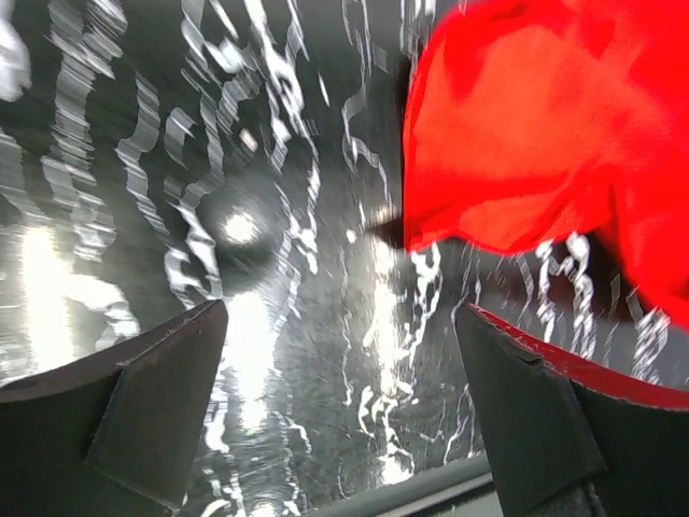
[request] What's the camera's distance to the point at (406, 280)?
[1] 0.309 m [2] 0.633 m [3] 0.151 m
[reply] 1
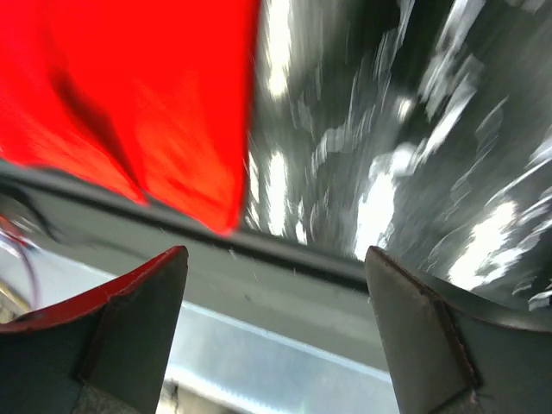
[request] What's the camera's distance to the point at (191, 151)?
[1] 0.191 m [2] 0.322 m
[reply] 1
